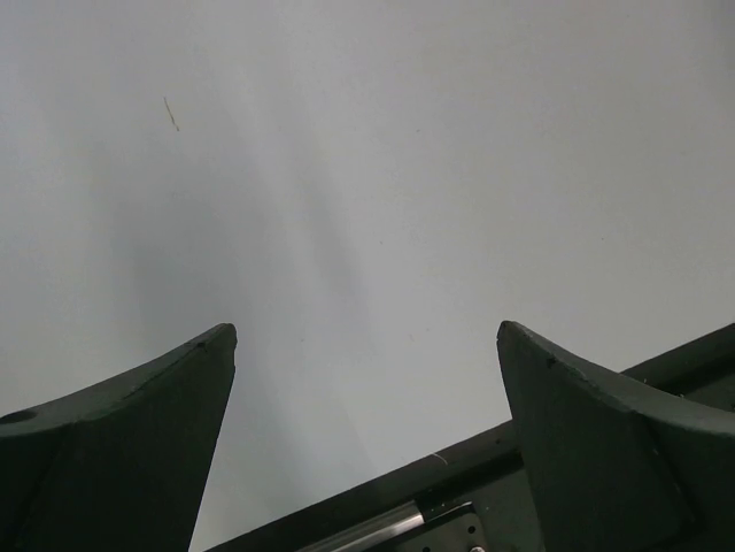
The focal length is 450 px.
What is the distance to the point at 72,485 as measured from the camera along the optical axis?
0.224 ft

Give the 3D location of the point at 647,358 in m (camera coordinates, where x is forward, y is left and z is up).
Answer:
(0.386, -0.242, -0.070)

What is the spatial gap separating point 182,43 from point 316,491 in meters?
0.34

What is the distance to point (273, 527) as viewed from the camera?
1.120ft

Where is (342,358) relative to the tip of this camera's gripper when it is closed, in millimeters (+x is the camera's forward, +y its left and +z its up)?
(194, 18, -43)

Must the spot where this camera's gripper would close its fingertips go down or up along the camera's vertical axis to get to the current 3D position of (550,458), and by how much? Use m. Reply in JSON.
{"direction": "down", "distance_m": 0.026}

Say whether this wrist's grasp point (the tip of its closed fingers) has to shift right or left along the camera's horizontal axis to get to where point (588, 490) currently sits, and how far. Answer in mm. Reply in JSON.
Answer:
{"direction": "right", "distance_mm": 46}

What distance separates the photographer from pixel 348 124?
1.112 feet

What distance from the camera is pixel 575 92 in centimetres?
36.6

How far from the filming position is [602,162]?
1.221 ft

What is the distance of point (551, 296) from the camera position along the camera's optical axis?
0.37 metres

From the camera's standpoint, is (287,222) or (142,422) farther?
(287,222)

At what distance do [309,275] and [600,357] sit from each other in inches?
9.99

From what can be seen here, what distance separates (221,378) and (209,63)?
271 millimetres

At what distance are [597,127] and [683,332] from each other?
196mm

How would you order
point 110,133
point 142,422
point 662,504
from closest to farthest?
point 662,504 < point 142,422 < point 110,133

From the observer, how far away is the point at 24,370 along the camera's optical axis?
30.6cm

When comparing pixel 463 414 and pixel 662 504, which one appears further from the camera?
pixel 463 414

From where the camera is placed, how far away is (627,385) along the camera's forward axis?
0.09m

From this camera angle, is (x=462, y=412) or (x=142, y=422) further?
(x=462, y=412)

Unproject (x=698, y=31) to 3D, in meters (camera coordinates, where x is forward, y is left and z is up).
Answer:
(0.382, -0.285, 0.211)

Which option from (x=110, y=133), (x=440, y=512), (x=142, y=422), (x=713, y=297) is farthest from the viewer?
(x=713, y=297)

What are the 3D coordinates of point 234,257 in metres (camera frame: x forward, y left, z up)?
(0.329, 0.097, 0.015)

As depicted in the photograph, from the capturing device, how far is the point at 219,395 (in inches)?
5.24

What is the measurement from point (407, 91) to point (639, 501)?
0.33 metres

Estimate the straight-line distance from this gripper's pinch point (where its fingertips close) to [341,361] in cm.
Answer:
20.0

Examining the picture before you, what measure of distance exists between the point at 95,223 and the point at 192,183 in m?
0.07
